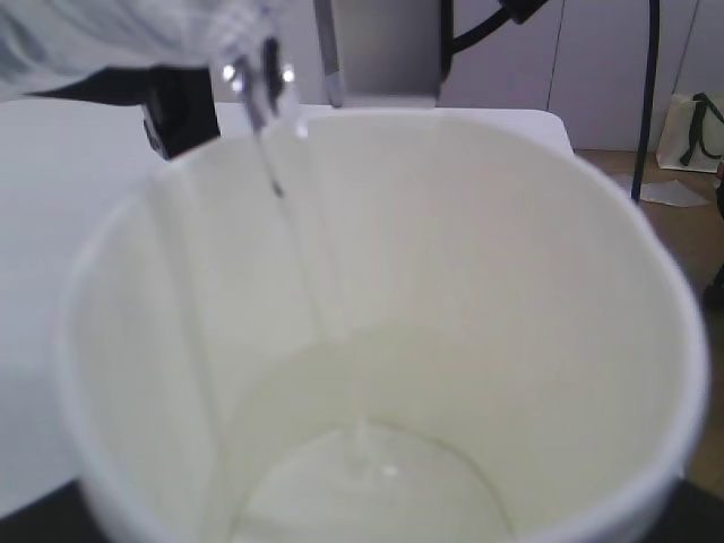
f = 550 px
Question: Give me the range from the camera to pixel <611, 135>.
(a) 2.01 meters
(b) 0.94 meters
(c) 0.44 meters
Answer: a

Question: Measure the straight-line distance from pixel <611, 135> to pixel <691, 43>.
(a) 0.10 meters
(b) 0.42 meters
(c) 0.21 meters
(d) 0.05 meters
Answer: b

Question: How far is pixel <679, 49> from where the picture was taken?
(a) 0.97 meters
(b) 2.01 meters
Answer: b

